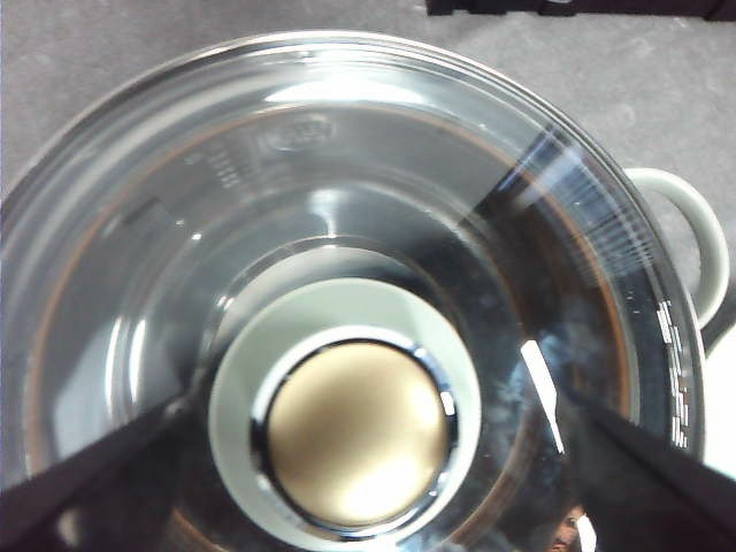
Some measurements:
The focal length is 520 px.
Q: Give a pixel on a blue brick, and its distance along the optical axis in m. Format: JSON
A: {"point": null, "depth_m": null}
Q: How far is point (605, 58) from point (45, 414), in m? Format: JSON
A: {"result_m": 0.359}
